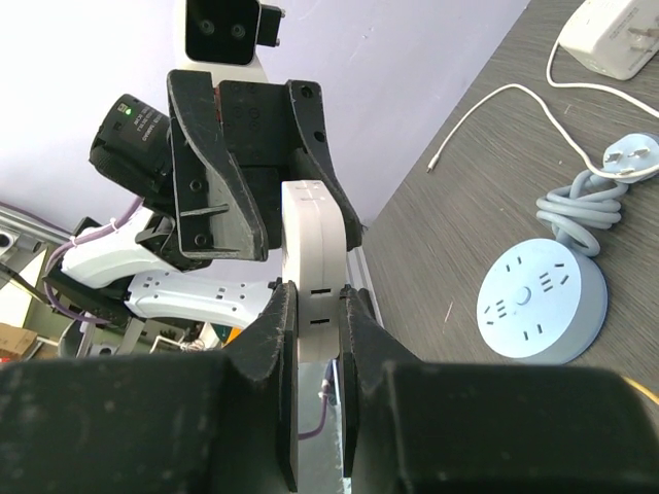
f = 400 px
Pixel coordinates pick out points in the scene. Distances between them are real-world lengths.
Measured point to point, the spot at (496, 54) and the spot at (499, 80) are 6.9 cm apart.
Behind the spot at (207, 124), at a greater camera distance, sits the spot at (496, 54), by 39.2 cm.
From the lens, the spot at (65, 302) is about 52.9 cm away.
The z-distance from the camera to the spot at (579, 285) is 28.0 cm.
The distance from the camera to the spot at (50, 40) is 58.6 cm.
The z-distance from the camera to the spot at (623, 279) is 28.5 cm.
